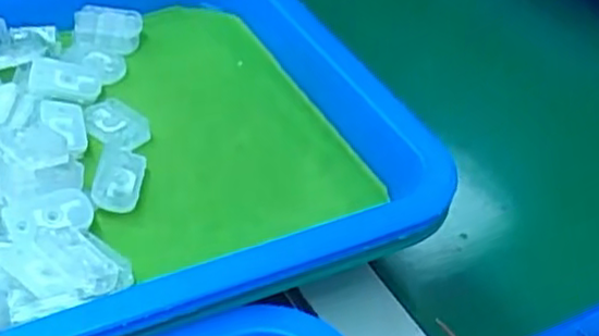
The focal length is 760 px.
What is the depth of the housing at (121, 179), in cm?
35.5
